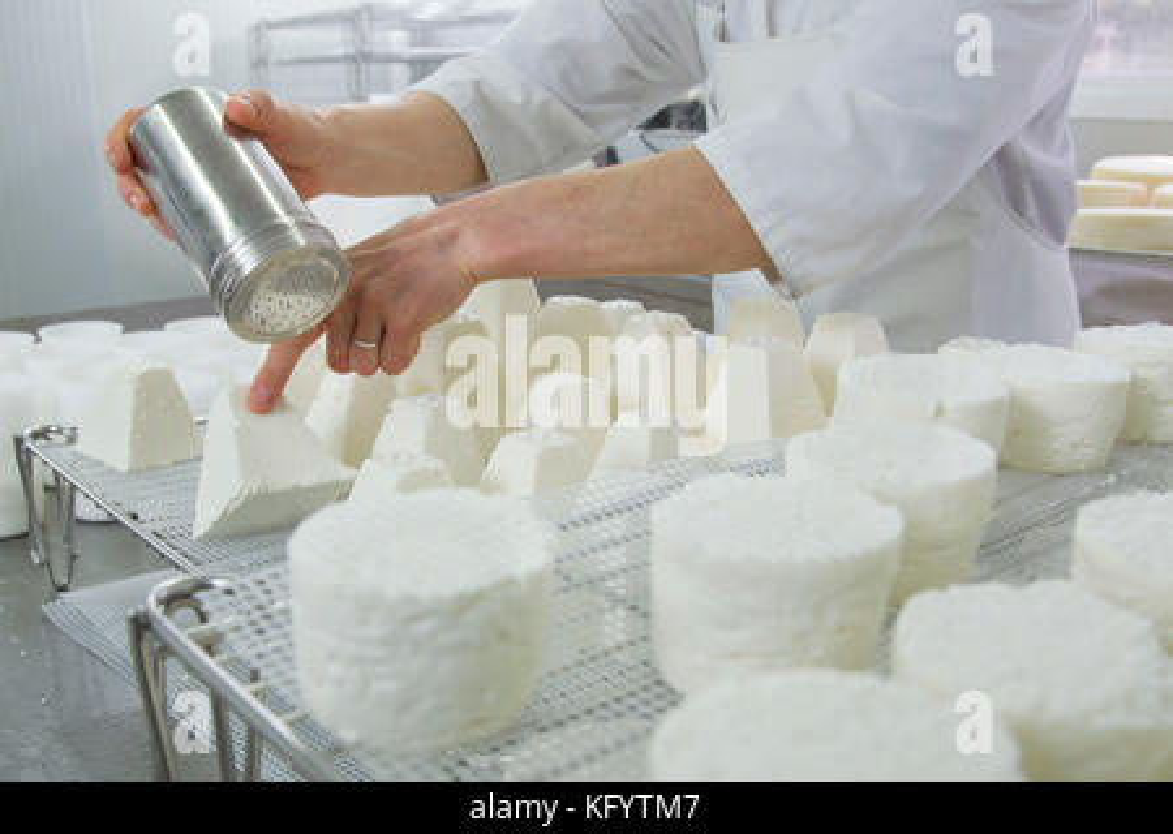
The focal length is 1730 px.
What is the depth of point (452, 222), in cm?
87.6
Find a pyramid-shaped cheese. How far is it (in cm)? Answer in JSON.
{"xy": [261, 470], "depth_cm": 82.9}
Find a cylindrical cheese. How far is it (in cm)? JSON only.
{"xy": [825, 733], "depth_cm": 55.0}
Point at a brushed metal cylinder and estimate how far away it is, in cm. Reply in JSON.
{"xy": [238, 217], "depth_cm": 77.0}
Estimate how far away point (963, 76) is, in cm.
86.2
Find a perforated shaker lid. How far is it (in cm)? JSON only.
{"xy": [285, 293], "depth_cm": 78.7}
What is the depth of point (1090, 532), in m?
0.66
